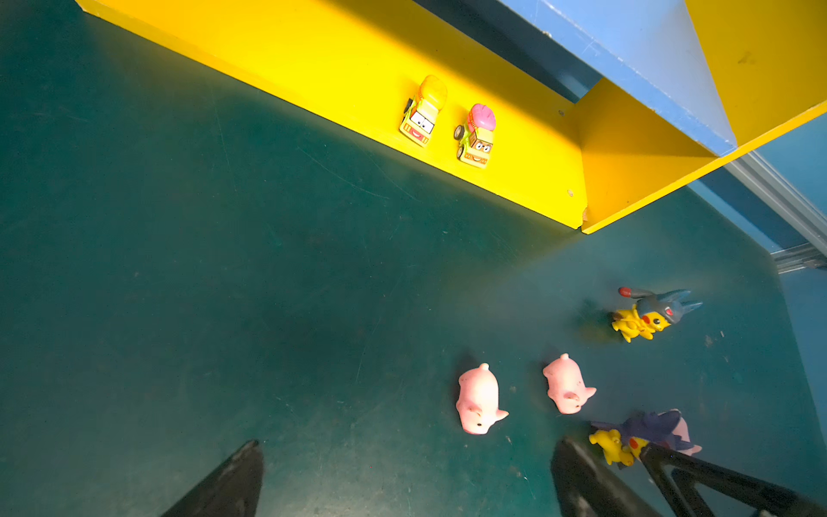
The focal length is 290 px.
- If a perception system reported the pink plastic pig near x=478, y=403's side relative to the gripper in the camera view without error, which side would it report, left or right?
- right
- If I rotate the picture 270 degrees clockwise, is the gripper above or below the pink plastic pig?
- below
